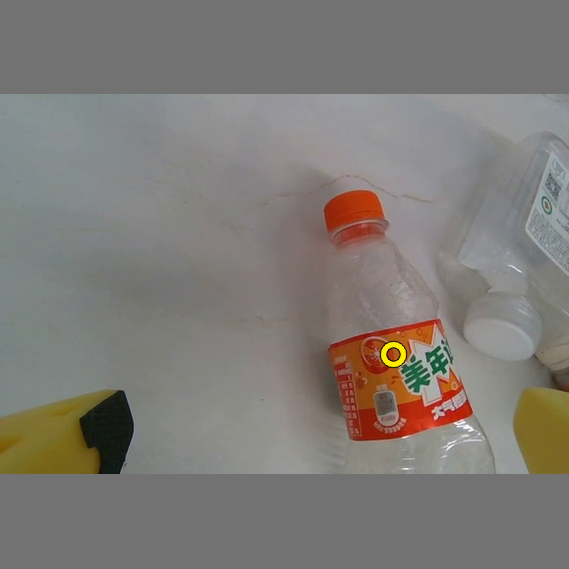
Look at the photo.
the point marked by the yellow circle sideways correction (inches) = right by 1.2
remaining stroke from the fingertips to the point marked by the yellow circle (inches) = 2.4
